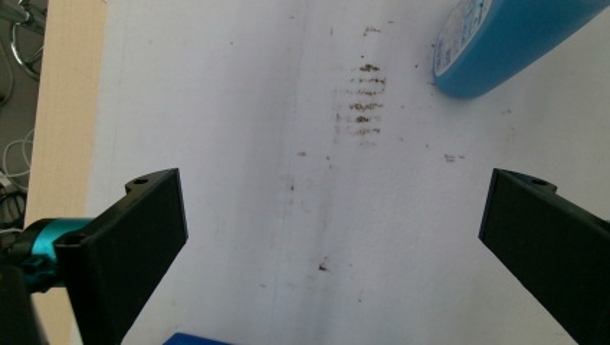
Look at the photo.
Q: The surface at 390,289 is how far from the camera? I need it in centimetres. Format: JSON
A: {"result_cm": 26.9}
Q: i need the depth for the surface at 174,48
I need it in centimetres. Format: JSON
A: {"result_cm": 29.8}
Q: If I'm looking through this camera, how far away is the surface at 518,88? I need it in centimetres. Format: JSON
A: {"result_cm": 25.5}
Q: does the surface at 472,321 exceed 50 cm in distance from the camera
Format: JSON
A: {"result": false}
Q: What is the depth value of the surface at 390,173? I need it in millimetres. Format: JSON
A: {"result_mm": 269}
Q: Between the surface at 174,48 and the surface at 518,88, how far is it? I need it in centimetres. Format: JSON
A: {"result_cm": 30.8}
